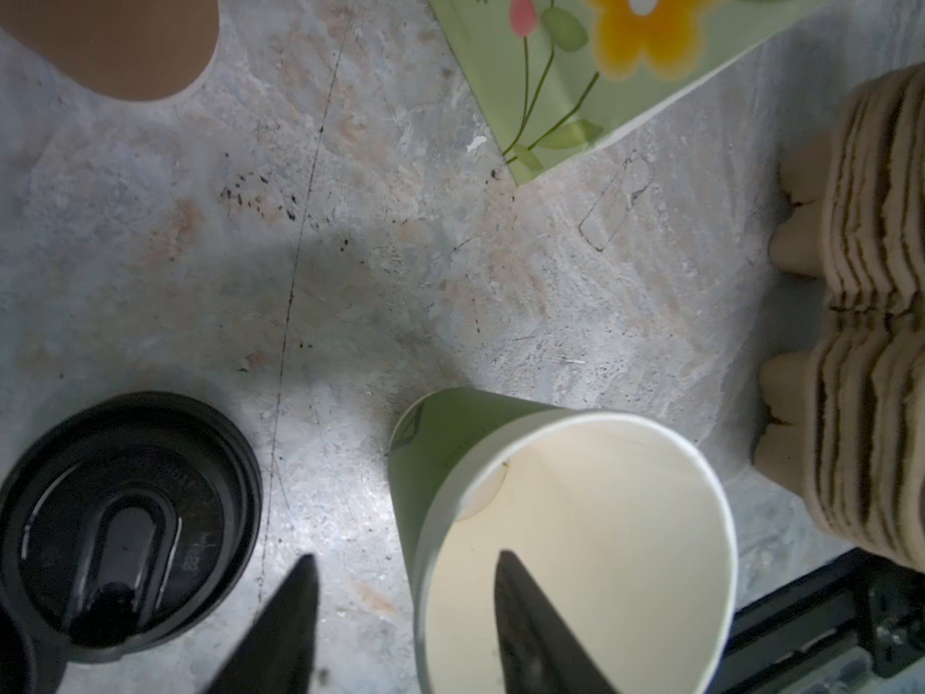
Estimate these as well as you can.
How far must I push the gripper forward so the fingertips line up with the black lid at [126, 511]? 4.5cm.
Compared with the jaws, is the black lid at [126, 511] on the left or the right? Left.
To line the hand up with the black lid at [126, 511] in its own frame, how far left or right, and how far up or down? 9.8cm to the left; 3.0cm down.
